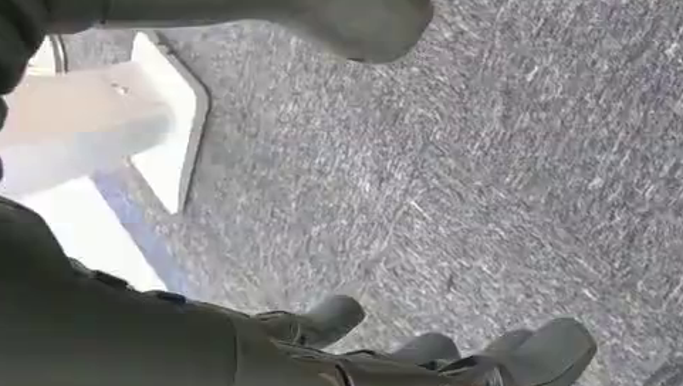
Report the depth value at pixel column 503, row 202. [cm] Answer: Approx. 72 cm
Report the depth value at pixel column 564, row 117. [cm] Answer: Approx. 65 cm
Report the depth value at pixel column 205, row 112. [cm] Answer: Approx. 113 cm
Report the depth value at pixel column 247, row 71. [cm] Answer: Approx. 103 cm
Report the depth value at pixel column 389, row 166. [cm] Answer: Approx. 85 cm
